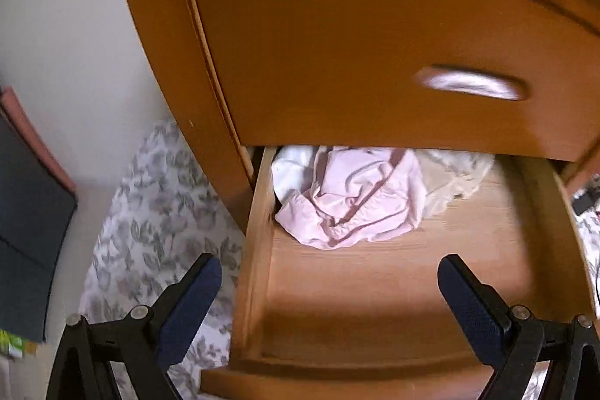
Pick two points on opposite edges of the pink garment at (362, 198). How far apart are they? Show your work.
Actual size ≈ 13.8 cm
Endpoints: (290, 196), (424, 201)
Size in the image = √((424 - 290)² + (201 - 196)²) = 134 px
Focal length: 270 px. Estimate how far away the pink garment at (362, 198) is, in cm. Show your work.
Depth = focal length × actual size / size in the image = 270 × 13.8 / 134 = 27.8 cm
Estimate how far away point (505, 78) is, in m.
0.153
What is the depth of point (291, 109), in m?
0.192
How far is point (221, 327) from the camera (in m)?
0.370
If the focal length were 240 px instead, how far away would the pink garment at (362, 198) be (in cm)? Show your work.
Depth = focal length × actual size / size in the image = 240 × 13.8 / 134 = 24.7 cm
